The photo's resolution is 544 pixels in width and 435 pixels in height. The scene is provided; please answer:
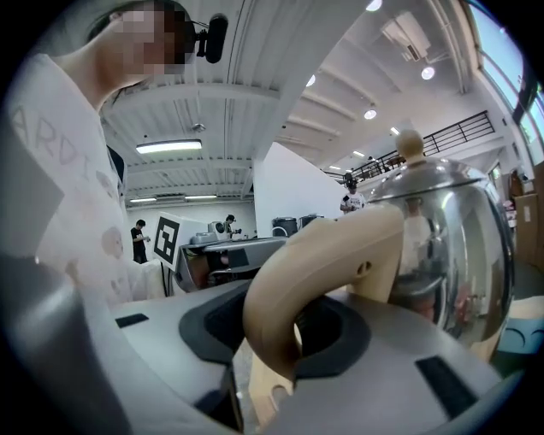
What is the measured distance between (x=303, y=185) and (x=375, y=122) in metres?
4.807

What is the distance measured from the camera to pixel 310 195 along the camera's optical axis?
354.1 centimetres

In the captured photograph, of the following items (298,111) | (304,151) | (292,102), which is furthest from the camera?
(304,151)

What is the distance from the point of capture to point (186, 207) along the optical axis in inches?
180.34

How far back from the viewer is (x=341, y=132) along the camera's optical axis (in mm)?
5393

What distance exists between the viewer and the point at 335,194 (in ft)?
13.263

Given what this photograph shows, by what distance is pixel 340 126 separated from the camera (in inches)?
194.61

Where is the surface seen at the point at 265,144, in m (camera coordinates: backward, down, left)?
(-2.095, -1.300, 0.117)

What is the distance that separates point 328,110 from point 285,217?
4988 mm

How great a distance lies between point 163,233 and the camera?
147mm

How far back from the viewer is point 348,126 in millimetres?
4886

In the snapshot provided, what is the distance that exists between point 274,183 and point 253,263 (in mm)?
3115

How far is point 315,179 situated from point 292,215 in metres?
1.474

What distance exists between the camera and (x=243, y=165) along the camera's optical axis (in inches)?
115.98

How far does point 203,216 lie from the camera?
15.765ft

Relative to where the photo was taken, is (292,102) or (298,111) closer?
(292,102)

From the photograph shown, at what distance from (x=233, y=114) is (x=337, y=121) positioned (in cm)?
550.6

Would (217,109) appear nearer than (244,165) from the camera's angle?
Yes

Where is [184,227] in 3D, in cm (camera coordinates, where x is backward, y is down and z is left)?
(-14.0, 1.3, 10.7)

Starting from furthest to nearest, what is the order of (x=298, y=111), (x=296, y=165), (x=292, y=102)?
(x=298, y=111) → (x=296, y=165) → (x=292, y=102)

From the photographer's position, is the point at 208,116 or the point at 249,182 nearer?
the point at 208,116

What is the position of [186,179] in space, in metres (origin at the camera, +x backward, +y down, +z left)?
(-3.537, -1.176, 2.693)

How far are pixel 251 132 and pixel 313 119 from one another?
4432 millimetres
